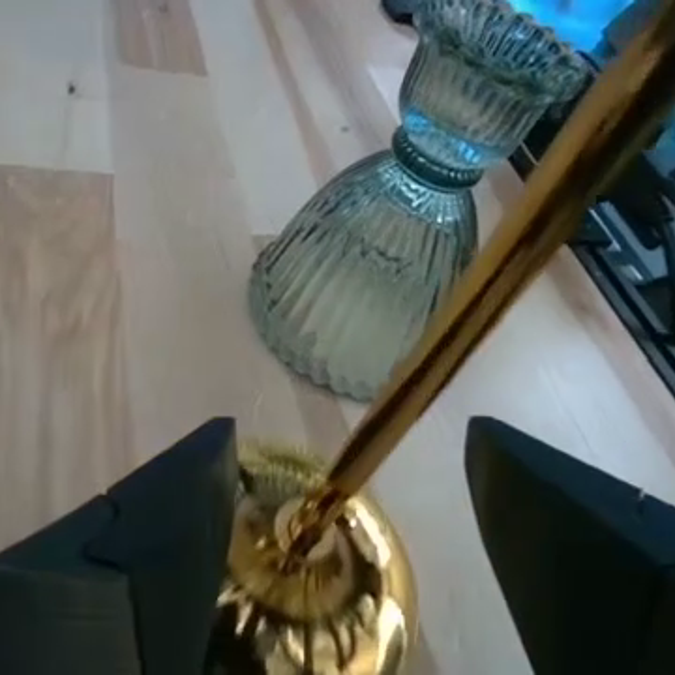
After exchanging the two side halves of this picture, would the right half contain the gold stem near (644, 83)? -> no
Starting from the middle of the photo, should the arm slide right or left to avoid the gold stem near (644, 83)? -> left
